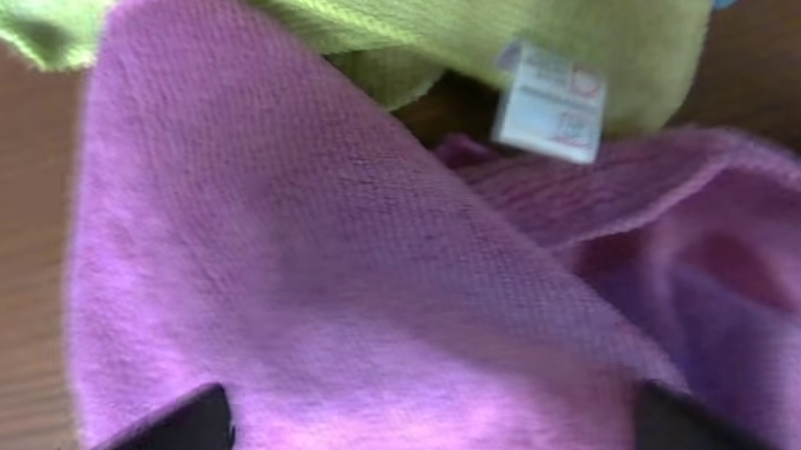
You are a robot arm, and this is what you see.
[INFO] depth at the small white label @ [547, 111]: 10 cm
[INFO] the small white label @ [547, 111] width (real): 2 cm
